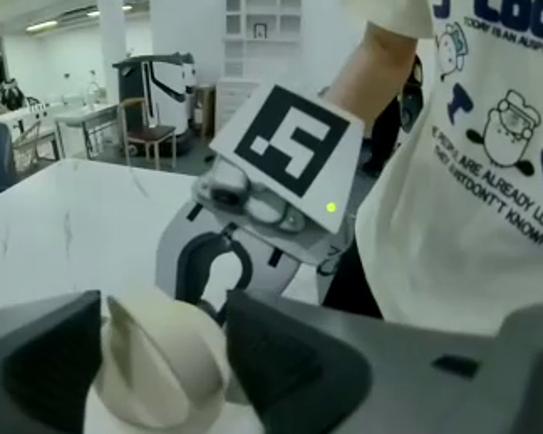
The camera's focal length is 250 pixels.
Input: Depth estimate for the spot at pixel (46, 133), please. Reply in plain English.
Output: Approximately 1.41 meters.
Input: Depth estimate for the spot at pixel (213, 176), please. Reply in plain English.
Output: Approximately 0.15 meters.
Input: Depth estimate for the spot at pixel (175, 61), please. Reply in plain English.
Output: Approximately 2.01 meters.
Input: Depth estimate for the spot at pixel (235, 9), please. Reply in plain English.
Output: Approximately 2.60 meters.
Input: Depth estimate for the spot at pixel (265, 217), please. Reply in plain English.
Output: Approximately 0.17 meters.
